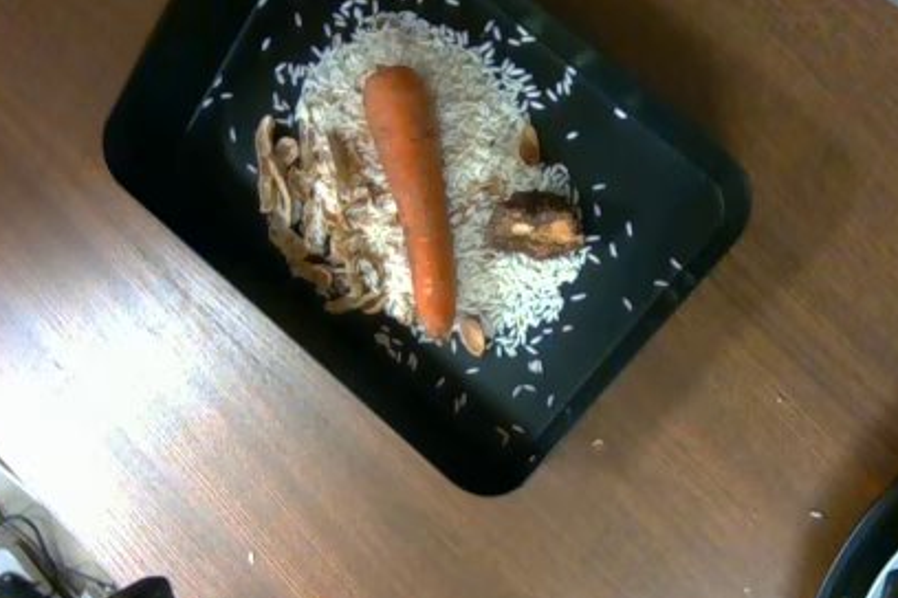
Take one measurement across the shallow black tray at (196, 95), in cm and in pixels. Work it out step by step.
Physical size: about 19.6 cm
Opposite edges: (274, 317), (543, 12)
Size in pixels = sqrt((543 - 274)^2 + (317 - 12)^2) = 407 px
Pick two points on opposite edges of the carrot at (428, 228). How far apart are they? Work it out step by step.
Physical size: about 12.0 cm
Opposite edges: (388, 67), (453, 325)
Size in pixels = sqrt((453 - 388)^2 + (325 - 67)^2) = 266 px
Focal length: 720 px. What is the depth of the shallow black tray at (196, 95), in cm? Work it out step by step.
Depth = focal length * physical size / size in pixels = 720 * 19.6 / 407 = 34.7 cm
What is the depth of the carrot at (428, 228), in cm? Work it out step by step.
Depth = focal length * physical size / size in pixels = 720 * 12.0 / 266 = 32.5 cm
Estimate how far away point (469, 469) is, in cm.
36.0
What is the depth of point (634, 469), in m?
0.35
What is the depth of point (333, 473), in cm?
39.5
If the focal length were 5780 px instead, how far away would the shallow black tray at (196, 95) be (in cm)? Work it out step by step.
Depth = focal length * physical size / size in pixels = 5780 * 19.6 / 407 = 278.3 cm
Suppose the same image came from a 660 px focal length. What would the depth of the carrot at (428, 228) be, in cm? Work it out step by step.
Depth = focal length * physical size / size in pixels = 660 * 12.0 / 266 = 29.8 cm
